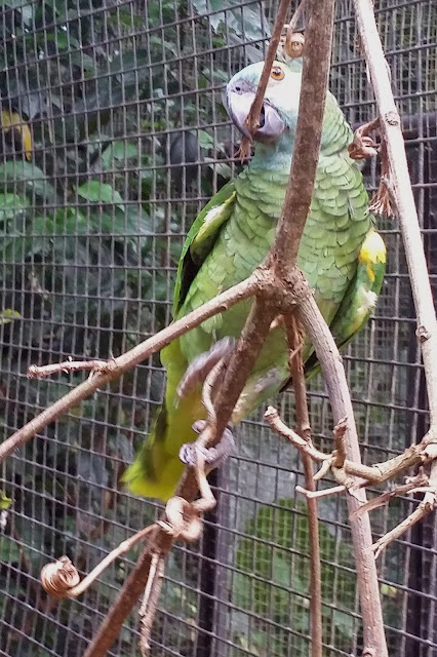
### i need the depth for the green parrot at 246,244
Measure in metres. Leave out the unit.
0.681

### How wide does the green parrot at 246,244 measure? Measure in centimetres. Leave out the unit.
13.8

